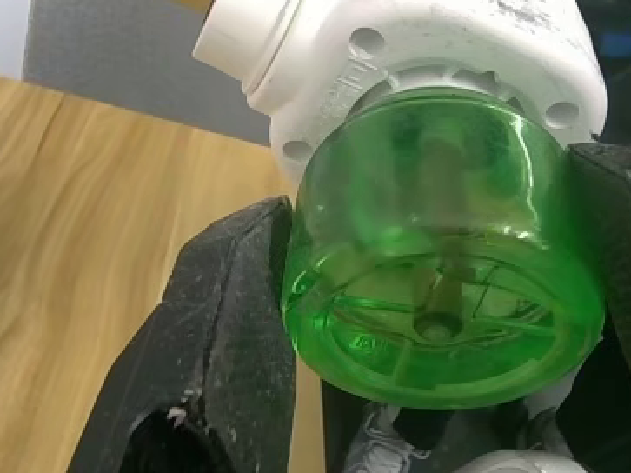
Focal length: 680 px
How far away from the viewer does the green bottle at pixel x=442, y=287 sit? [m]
0.091
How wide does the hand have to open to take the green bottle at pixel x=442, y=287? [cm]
4.0
